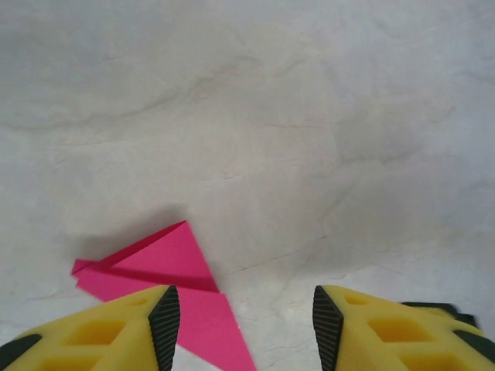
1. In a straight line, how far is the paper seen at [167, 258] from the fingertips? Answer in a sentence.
Distance from the claw tips to the paper is estimated at 13.0 centimeters.
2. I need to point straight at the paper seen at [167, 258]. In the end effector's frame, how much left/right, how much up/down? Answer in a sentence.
It's 5.3 centimeters to the left and 6.5 centimeters down in the gripper's frame.
